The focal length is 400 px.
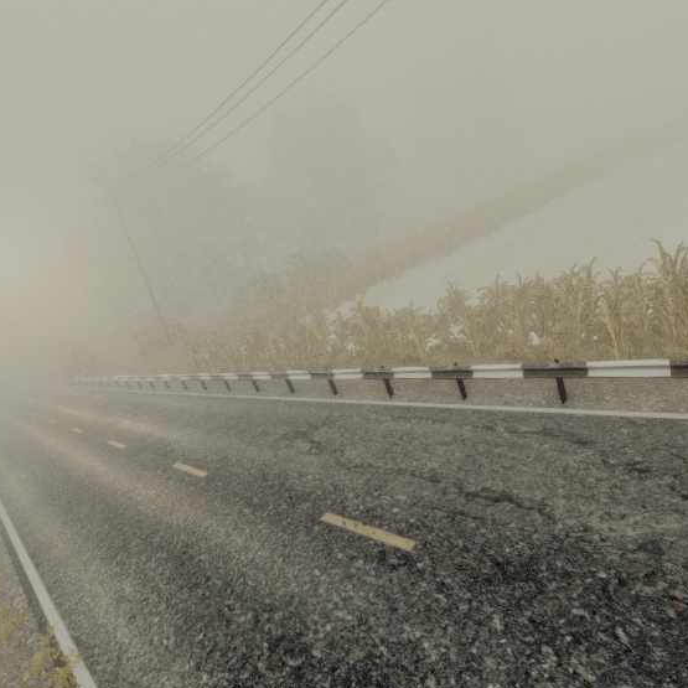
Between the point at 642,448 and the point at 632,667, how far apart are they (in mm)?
3128

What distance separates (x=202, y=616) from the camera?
5.52m

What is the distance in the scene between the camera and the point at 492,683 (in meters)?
3.65

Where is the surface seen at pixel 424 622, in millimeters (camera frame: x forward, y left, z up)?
(4371, -886, -3112)

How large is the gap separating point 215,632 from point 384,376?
20.4 ft

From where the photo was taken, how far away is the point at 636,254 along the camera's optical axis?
15912 millimetres

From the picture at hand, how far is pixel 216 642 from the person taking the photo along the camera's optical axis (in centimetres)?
505

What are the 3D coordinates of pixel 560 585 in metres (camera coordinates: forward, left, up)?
(4.26, -2.30, -2.58)

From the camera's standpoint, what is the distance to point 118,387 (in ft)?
83.2

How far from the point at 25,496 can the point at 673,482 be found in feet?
55.3

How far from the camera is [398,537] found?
5.60 meters

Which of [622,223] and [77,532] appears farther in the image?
[622,223]

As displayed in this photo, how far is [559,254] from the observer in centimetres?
1967

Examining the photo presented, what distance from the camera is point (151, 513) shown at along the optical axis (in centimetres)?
859

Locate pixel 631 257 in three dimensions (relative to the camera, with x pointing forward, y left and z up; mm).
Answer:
(15859, -10964, 3293)

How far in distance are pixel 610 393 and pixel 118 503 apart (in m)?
11.2

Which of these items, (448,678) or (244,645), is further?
(244,645)

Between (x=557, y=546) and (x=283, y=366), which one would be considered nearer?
(x=557, y=546)

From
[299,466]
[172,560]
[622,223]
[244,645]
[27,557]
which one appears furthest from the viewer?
[622,223]

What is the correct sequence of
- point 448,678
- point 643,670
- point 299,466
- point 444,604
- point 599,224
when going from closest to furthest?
point 643,670
point 448,678
point 444,604
point 299,466
point 599,224
